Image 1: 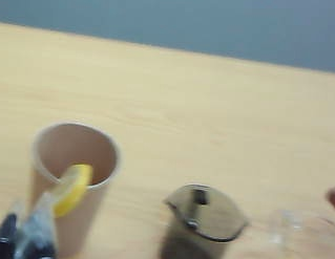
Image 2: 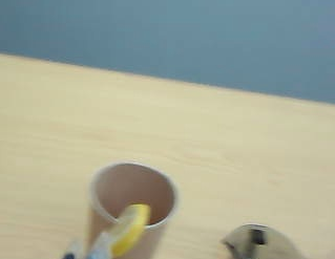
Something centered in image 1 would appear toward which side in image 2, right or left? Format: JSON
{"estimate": "right"}

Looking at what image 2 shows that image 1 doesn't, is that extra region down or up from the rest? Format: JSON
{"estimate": "up"}

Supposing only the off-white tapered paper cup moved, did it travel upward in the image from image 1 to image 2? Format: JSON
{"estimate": "no"}

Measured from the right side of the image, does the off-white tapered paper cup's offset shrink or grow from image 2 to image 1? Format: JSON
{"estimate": "grow"}

